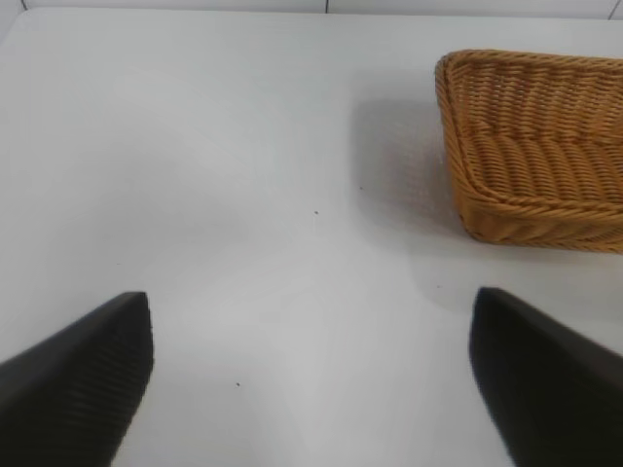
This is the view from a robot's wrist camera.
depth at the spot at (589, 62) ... 46.5 cm
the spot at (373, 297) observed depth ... 40.8 cm
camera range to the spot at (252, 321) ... 38.9 cm
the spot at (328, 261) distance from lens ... 42.7 cm
